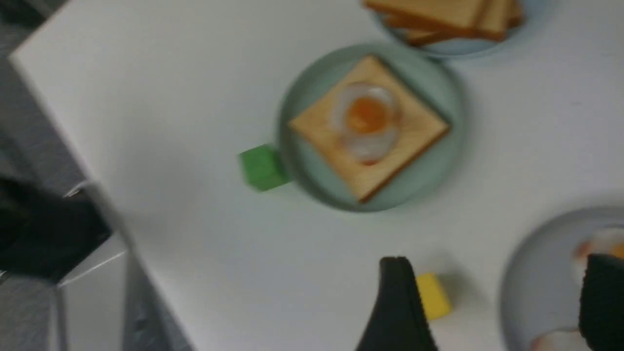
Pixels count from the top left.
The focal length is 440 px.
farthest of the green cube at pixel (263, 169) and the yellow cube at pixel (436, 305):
The green cube
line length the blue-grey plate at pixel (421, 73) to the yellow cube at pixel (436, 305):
0.233 m
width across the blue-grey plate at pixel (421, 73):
0.190 m
